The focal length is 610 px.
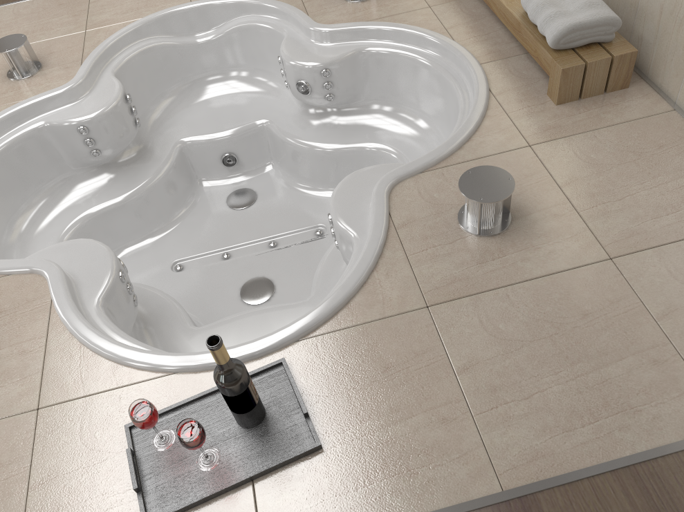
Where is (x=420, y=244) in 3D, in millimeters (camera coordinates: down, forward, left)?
(-31, 1712, -220)

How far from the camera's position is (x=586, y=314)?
1492 millimetres

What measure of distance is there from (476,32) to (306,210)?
104 cm

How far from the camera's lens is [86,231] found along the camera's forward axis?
261 centimetres

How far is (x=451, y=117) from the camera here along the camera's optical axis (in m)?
2.42

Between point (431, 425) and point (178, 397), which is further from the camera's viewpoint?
point (178, 397)

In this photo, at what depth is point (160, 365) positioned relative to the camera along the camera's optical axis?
1530 millimetres

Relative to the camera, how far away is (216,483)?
132 cm

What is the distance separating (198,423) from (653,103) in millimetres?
1720

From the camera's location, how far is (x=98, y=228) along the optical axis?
265 centimetres

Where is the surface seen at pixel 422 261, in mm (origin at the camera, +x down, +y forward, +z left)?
(15, 1671, -219)

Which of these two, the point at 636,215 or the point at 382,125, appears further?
the point at 382,125

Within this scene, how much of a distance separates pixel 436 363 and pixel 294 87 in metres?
1.61

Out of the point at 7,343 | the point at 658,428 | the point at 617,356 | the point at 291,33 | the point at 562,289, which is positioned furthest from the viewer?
the point at 291,33

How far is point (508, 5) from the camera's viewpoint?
225 centimetres

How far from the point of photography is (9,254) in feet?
7.91

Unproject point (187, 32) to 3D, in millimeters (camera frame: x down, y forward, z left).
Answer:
(-1067, 2927, 734)

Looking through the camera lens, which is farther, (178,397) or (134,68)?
(134,68)

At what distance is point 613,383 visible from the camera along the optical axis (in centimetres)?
136

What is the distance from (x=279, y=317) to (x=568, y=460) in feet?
3.61

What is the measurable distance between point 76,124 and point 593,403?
2.14 metres

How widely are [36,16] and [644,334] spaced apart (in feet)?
9.99

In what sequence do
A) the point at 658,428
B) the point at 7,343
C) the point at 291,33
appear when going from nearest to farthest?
the point at 658,428 → the point at 7,343 → the point at 291,33
